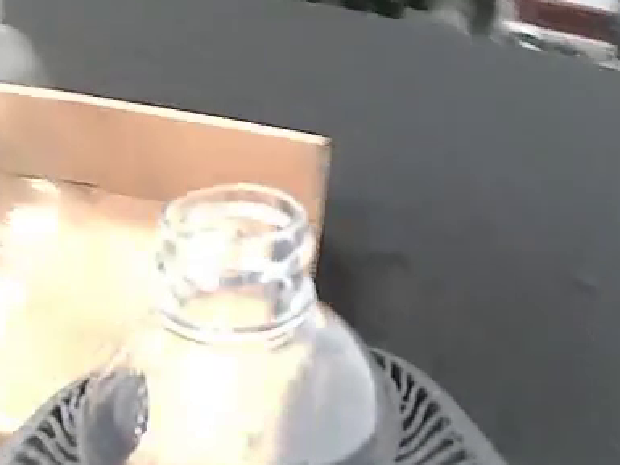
1. What depth would a depth sensor at the camera report for the surface at column 603, row 325? Use cm. Reply in plain English.
The surface at column 603, row 325 sits about 31.9 cm away.
2. What depth would a depth sensor at the camera report for the surface at column 569, row 369? Use cm. Reply in plain English.
The surface at column 569, row 369 sits about 30.4 cm away.
3. What depth would a depth sensor at the camera report for the surface at column 345, row 135? Use cm. Reply in plain English.
The surface at column 345, row 135 sits about 37.3 cm away.
4. What depth would a depth sensor at the camera report for the surface at column 456, row 440? Use cm. Reply in plain English.
The surface at column 456, row 440 sits about 9.9 cm away.
5. What depth would a depth sensor at the camera report for the surface at column 564, row 61? Use cm. Reply in plain English.
The surface at column 564, row 61 sits about 42.3 cm away.
6. What depth would a depth sensor at the camera report for the surface at column 540, row 306? Use cm. Reply in plain English.
The surface at column 540, row 306 sits about 32.1 cm away.
